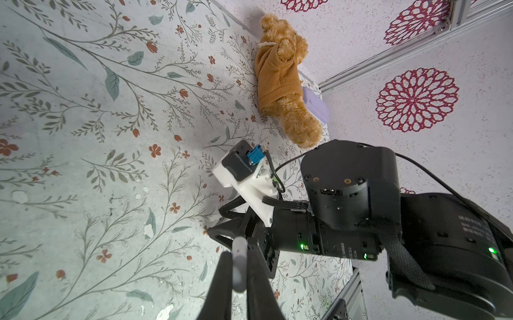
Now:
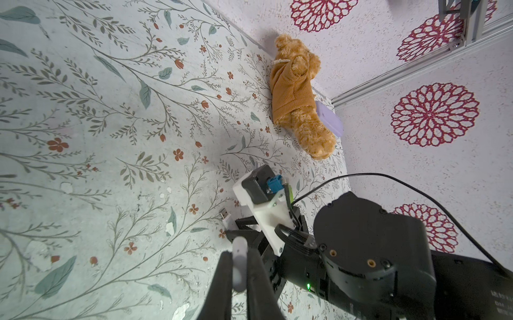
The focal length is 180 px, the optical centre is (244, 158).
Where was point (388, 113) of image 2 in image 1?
[373, 98]
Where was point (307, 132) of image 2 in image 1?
[294, 121]
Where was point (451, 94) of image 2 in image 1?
[433, 80]
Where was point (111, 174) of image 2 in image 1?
[75, 178]
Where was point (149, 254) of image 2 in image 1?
[126, 260]
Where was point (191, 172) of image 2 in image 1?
[171, 169]
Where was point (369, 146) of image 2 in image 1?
[354, 131]
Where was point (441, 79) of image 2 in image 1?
[425, 64]
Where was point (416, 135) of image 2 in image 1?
[399, 121]
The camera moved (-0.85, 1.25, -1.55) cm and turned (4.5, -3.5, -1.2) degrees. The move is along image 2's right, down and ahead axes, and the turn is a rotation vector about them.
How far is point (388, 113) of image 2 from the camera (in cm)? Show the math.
Same point in image 1: (373, 98)
Lens distortion: small
Without the rotation = (373, 98) rotated by (-4.5, 3.5, 1.2) degrees = (388, 114)
Disparity in y = 114 - 113 = 1 px, too small to triangulate
Depth by eye ≈ 72.4 cm
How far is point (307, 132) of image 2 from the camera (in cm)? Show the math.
Same point in image 1: (294, 121)
Lens distortion: small
Without the rotation = (294, 121) rotated by (-4.5, 3.5, 1.2) degrees = (306, 136)
Disparity in y = 136 - 132 = 4 px, too small to triangulate
Depth by eye ≈ 39.2 cm
